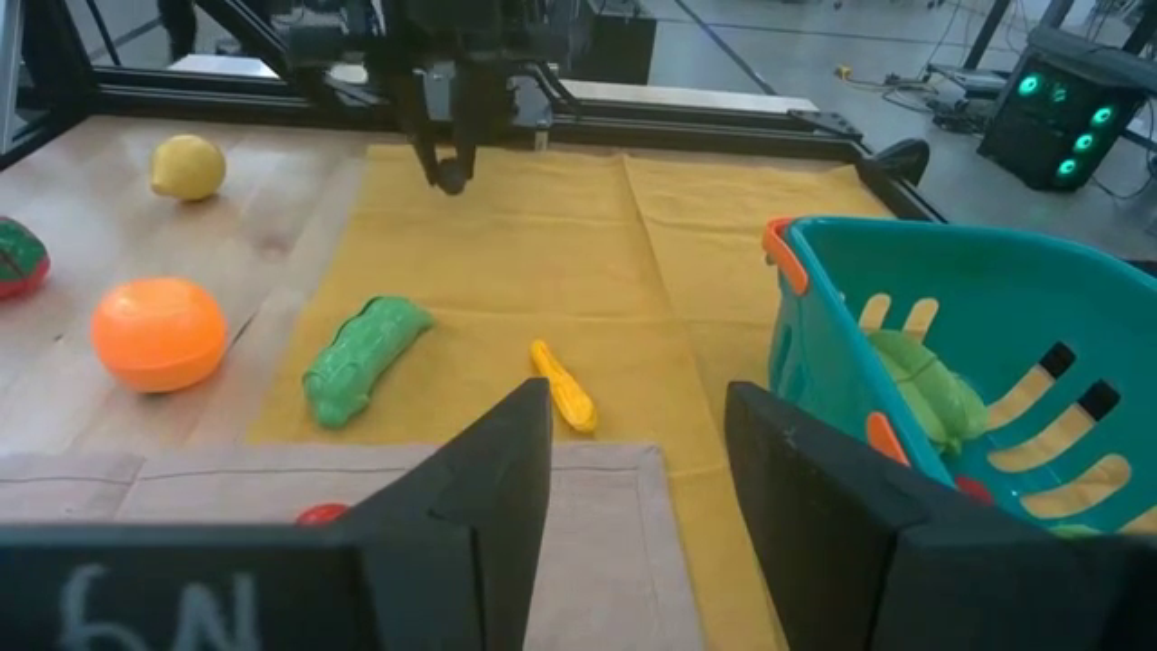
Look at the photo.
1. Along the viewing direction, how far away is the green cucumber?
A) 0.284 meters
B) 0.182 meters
A) 0.284 meters
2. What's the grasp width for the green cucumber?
0.030 meters
